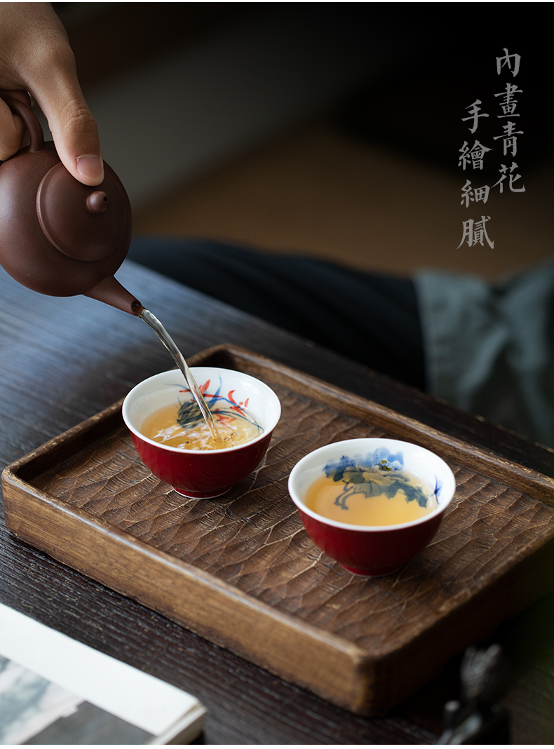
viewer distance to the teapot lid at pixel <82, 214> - 21.4 inches
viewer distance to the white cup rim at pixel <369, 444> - 21.8 inches
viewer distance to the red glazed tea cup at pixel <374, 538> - 19.6 inches
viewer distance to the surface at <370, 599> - 20.1 inches
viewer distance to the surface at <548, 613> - 21.3 inches
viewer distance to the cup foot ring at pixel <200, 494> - 22.2 inches
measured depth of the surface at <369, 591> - 20.3 inches
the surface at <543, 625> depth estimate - 21.0 inches
